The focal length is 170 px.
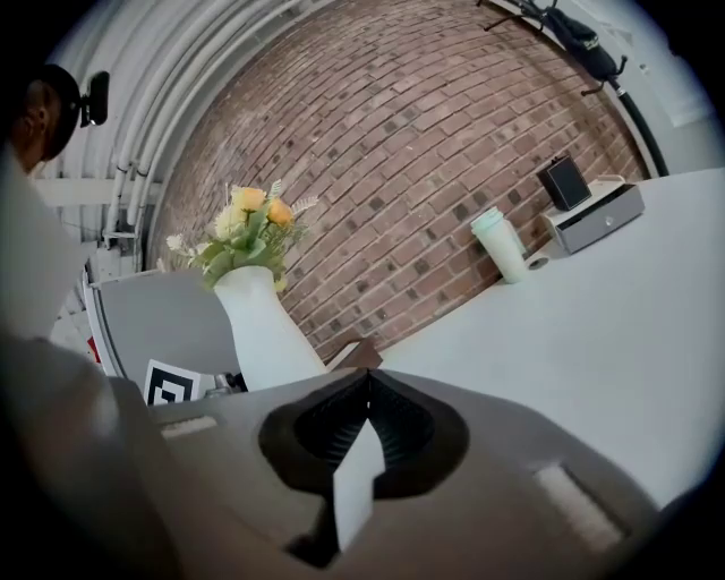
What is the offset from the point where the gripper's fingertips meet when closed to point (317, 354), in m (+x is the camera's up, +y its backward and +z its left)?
(-0.225, -0.570, 0.188)

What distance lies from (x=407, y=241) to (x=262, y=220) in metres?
0.420

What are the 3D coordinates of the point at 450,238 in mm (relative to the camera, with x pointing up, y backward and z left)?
(147, -471, -256)

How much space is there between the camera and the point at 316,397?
66mm

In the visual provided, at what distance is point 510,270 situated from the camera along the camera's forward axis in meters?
0.362

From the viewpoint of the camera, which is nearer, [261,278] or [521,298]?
[261,278]

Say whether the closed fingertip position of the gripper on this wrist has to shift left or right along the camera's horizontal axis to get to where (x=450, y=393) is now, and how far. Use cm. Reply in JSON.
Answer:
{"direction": "right", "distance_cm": 4.7}

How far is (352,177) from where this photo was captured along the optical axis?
19.58 inches

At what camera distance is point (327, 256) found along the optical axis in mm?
575

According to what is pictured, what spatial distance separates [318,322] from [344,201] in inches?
17.58

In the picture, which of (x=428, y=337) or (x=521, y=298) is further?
(x=428, y=337)

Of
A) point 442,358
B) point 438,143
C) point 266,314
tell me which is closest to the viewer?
point 266,314

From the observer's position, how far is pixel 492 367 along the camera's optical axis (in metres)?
0.236

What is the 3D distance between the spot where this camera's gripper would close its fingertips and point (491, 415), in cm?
8.1

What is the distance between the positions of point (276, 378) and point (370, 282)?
44.4 centimetres

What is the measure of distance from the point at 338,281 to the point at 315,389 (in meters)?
0.521

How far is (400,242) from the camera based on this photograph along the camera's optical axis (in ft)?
1.672

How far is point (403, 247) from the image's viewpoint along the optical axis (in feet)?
1.674

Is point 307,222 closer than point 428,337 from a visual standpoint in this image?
No

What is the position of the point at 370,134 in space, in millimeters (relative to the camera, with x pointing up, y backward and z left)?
(503, -451, -21)

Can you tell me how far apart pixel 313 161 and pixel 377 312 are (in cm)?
57.9

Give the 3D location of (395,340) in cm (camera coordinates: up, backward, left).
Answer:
(-18.4, -57.7, -10.9)

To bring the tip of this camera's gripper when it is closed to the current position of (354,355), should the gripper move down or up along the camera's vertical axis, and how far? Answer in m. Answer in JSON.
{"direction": "down", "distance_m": 0.143}

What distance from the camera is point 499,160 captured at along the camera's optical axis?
1.234ft

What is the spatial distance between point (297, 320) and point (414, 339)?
454mm

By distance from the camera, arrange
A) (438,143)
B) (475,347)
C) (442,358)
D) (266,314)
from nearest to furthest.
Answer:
(266,314)
(475,347)
(442,358)
(438,143)

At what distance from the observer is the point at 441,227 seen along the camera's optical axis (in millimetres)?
470
